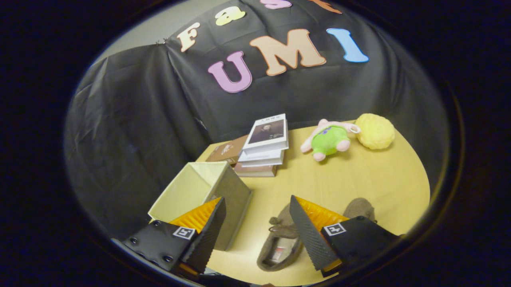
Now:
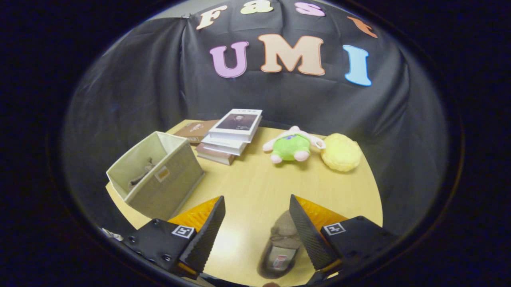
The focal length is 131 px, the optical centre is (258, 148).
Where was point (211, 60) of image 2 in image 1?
[214, 78]
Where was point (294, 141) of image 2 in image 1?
[331, 133]
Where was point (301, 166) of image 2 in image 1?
[344, 156]
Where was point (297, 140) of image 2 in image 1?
[334, 132]
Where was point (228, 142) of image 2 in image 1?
[266, 153]
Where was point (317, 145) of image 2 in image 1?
[353, 130]
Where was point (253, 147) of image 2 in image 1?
[291, 152]
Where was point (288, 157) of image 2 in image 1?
[330, 151]
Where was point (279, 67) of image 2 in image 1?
[283, 67]
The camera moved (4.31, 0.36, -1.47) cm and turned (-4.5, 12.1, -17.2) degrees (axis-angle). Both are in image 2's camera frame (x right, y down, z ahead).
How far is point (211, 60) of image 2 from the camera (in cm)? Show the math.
In image 1: (214, 78)
Lens distortion: too large to triangulate
Depth ≈ 70.1 cm
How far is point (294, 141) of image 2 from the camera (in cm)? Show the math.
In image 1: (331, 133)
Lens distortion: too large to triangulate
Depth ≈ 43.1 cm
